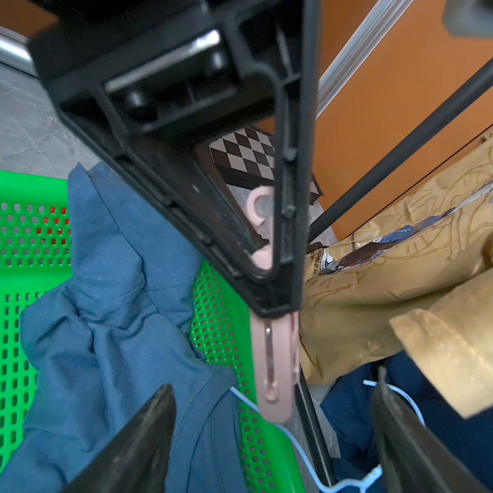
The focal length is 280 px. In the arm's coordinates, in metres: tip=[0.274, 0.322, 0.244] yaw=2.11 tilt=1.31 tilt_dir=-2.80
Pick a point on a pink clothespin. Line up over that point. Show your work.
Pink clothespin: pixel (272, 332)
Spot straight below the gripper: (276, 398)
Offset right in the image ≈ -0.010 m
Offset up in the image ≈ 0.014 m
Image right, in the arm's axes = (cos(yaw), sin(yaw)) = (cos(2.11), sin(2.11)) = (-0.513, 0.858)
Image up, in the arm's axes = (-sin(yaw), cos(yaw)) = (-0.858, -0.513)
Move = offset right × image right + offset up × image up = -0.010 × (-0.513, 0.858) + 0.014 × (-0.858, -0.513) = (-0.007, -0.016) m
Target = tip + move = (0.274, 0.322) + (-0.007, -0.016) = (0.267, 0.306) m
Distance to move = √((-0.007)² + (-0.016)²) = 0.017 m
Already lined up (within 0.02 m)? 0.017 < 0.02, so yes
